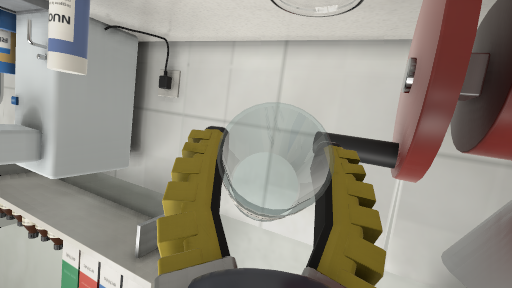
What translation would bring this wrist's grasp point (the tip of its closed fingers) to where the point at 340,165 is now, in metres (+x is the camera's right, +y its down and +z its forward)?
(0.031, -0.002, -0.010)

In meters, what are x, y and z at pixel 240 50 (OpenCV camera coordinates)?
(-0.042, -0.253, 0.656)

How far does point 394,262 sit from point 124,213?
2.684 feet

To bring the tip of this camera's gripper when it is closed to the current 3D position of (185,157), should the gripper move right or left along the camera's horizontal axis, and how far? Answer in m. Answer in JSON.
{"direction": "left", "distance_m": 0.040}

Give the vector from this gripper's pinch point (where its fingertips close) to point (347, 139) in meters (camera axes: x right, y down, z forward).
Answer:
(0.072, -0.016, 0.089)

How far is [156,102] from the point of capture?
79.7cm

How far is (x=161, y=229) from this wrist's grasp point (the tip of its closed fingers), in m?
0.061

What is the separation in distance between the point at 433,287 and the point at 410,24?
0.517 m

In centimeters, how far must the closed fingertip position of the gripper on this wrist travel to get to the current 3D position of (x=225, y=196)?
60.1

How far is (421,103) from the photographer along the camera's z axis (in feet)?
0.440

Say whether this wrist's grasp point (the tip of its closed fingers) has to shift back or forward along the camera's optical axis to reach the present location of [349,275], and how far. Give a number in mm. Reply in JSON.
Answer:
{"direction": "back", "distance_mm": 51}

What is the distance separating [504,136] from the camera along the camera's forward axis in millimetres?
147

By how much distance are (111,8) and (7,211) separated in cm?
101.2

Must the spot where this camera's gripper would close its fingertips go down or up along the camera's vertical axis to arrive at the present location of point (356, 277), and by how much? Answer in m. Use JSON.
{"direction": "down", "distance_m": 0.027}

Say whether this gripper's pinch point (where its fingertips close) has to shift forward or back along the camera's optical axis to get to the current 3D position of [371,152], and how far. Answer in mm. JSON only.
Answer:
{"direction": "forward", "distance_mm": 79}

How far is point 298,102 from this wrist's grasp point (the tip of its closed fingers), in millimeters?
496

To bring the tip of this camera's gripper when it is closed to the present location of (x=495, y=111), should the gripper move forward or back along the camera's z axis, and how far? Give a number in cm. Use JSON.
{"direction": "forward", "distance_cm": 2.3}

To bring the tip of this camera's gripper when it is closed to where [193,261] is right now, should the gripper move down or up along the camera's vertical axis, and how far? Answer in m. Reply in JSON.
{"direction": "down", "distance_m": 0.022}

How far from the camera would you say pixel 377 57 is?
1.696ft

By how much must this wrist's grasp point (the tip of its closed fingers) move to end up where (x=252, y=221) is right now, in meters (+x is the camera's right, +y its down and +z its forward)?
(-0.017, 0.201, 0.543)
